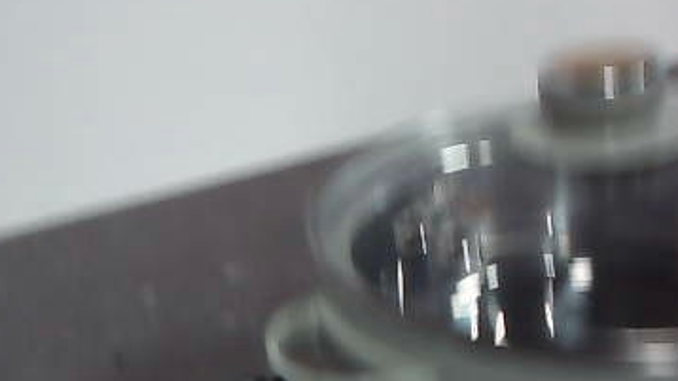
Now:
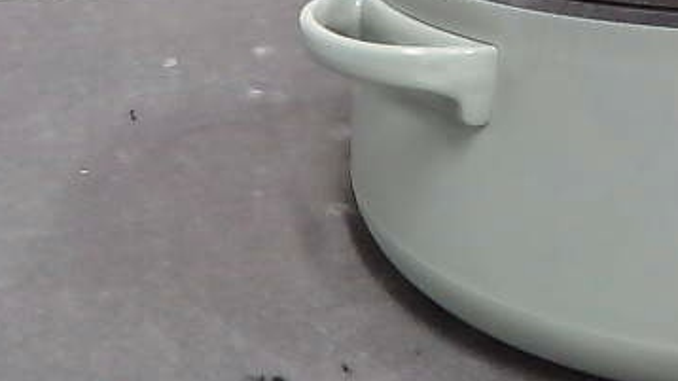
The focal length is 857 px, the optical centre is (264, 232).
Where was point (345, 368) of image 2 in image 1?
out of view
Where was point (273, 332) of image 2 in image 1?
out of view
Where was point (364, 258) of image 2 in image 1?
out of view
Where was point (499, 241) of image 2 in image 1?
out of view
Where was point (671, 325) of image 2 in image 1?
out of view
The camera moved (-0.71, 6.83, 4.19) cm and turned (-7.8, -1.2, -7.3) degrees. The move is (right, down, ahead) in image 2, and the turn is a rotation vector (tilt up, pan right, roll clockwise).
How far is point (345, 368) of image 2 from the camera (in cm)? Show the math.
In image 1: out of view, so can't triangulate
Estimated depth ≈ 31.6 cm
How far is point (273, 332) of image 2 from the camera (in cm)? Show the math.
In image 1: out of view, so can't triangulate
Estimated depth ≈ 33.6 cm
